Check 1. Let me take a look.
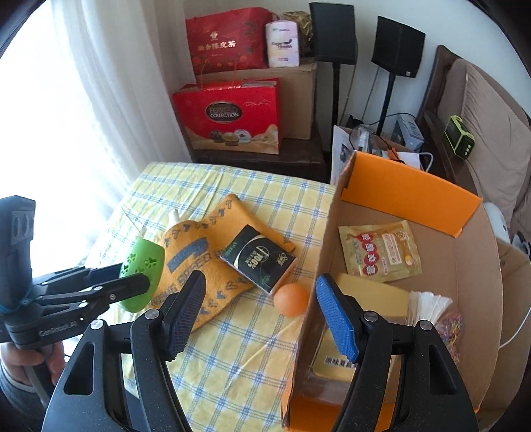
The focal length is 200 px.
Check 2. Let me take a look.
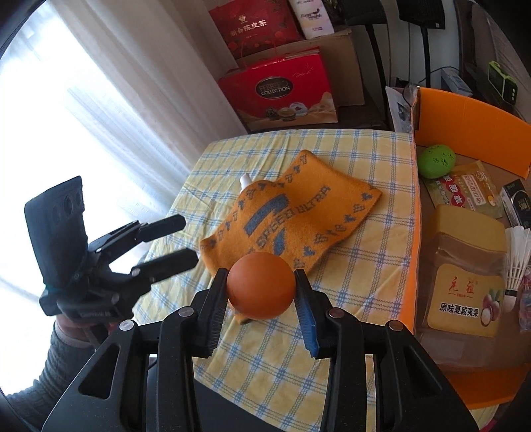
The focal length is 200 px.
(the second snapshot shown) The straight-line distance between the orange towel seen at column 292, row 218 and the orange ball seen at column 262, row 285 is 124 mm.
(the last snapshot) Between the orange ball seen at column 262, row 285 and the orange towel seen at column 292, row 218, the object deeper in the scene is the orange towel.
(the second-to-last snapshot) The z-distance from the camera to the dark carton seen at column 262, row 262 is 218 mm.
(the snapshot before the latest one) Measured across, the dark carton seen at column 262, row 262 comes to 70 mm.
